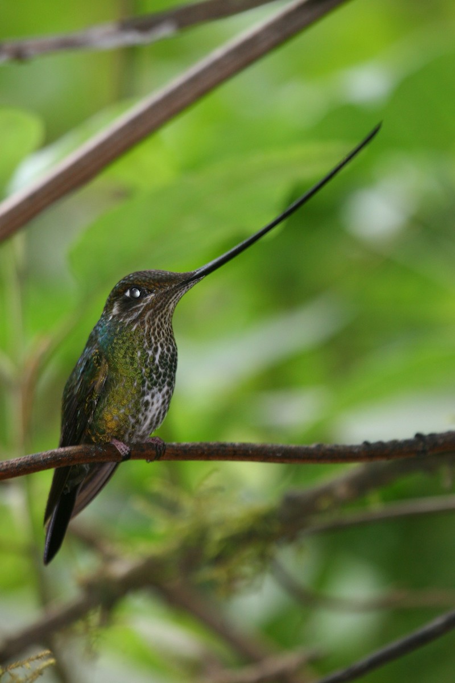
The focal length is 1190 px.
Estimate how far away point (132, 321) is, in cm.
40.3
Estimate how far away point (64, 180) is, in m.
0.457
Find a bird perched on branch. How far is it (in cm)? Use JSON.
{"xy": [129, 375], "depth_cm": 41.1}
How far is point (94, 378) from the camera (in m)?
0.413
